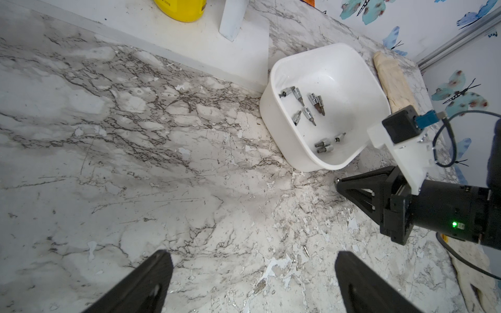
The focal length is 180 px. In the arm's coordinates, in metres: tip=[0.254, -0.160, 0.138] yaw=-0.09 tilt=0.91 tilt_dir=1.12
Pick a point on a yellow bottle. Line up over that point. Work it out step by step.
Yellow bottle: at (181, 13)
Where the gripper would land: (207, 243)
Offset right in the image ≈ -0.067 m
Offset up in the image ≈ 0.272 m
Image right, in the arm's axes = (cos(yaw), sin(yaw)) = (cos(-0.09), sin(-0.09)) = (0.996, -0.090)
Image up, in the arm's axes = (-sin(yaw), cos(yaw)) = (0.090, 0.996)
Move = offset right × image right + offset up × image up = -0.067 × (0.996, -0.090) + 0.272 × (0.090, 0.996) = (-0.042, 0.277) m
New position = tip + move = (0.254, -0.160) + (-0.042, 0.277) = (0.212, 0.117) m
Distance to move = √((-0.042)² + 0.277²) = 0.280 m
Lined up before moving (within 0.02 m)? 0.280 ≥ 0.02, so no
